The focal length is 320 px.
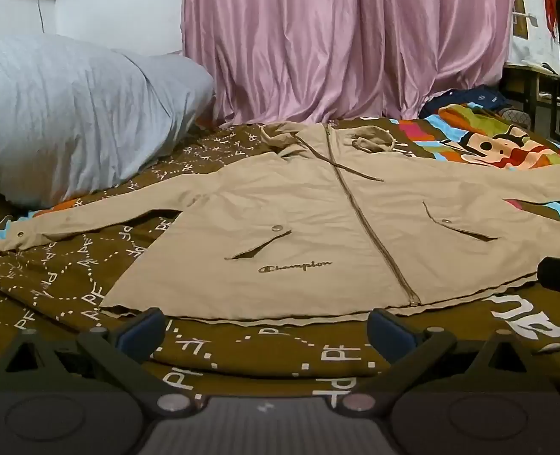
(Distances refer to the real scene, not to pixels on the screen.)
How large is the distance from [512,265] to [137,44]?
1700mm

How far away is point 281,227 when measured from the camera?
1.403 ft

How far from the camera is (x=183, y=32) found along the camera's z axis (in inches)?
48.74

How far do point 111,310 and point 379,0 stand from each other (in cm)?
148.8

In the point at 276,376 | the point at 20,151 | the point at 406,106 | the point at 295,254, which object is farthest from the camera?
the point at 406,106

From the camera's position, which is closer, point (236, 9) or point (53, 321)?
point (53, 321)

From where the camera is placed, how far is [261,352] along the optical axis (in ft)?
0.734

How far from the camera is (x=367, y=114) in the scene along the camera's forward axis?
1.341 metres

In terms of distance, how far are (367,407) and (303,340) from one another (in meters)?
0.186

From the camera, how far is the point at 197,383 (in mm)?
202

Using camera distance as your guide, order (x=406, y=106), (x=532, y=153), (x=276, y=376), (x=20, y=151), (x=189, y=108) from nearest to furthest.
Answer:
(x=276, y=376)
(x=20, y=151)
(x=532, y=153)
(x=189, y=108)
(x=406, y=106)

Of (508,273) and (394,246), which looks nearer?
(508,273)

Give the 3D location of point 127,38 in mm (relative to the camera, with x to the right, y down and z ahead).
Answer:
(-769, -978, 1272)

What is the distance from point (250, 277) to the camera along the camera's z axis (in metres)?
0.328

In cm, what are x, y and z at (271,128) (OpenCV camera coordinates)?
(-2.0, -24.1, 74.7)

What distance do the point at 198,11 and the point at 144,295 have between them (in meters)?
1.413

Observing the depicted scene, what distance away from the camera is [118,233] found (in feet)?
1.479

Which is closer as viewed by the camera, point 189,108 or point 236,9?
point 189,108

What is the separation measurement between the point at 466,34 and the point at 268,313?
171.5cm

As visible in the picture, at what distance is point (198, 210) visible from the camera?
49.0cm

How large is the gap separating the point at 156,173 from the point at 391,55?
1.177 meters

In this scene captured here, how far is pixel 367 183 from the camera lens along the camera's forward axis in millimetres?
581

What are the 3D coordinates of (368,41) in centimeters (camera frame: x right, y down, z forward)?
(40.1, -82.9, 120.3)
